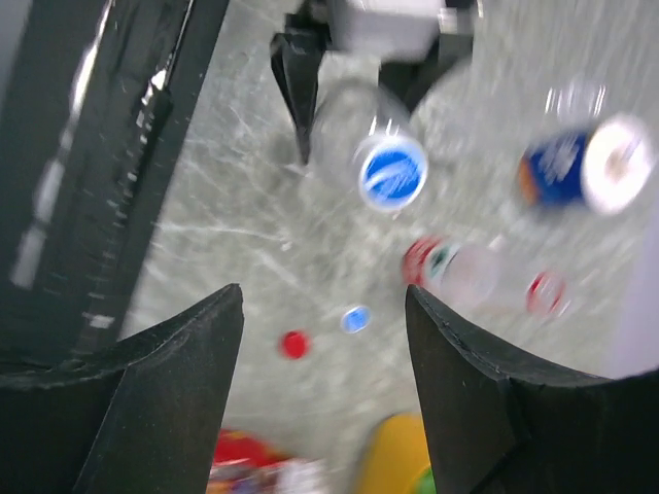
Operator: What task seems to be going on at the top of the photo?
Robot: A second gripper seems to be picking up or holding a clear container.
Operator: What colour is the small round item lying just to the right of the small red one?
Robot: It is blue.
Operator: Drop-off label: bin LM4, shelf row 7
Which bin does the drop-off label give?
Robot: The label gives bin LM4.
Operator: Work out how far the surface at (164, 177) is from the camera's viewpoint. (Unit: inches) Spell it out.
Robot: sixteen inches
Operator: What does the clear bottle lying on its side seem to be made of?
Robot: It seems to be made of clear plastic.
